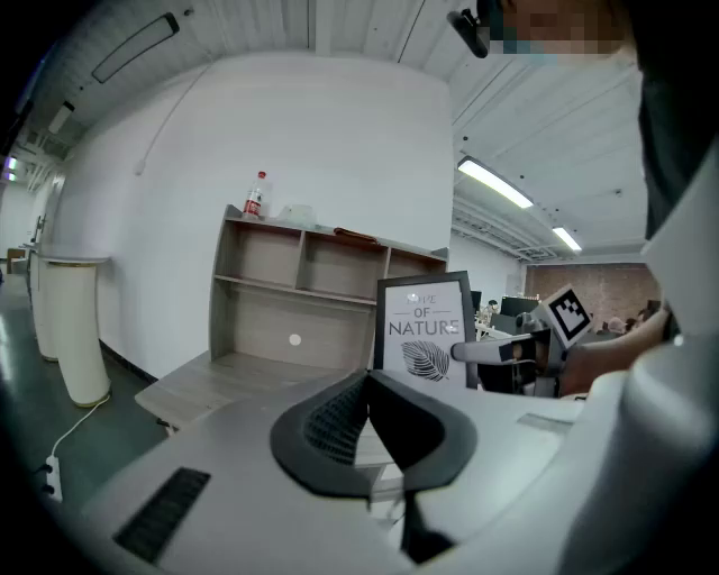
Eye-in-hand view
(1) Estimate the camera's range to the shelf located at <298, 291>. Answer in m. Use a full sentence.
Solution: Relative to the camera, the shelf located at <298, 291> sits at a depth of 0.566 m.
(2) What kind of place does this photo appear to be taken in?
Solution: It appears to be an indoor office or workshop space with white walls and a white ceiling.
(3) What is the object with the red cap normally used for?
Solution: It is a bottle, normally used for holding a drink.
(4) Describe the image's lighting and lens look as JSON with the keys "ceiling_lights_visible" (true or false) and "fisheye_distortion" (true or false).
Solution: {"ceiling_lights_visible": true, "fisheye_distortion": true}
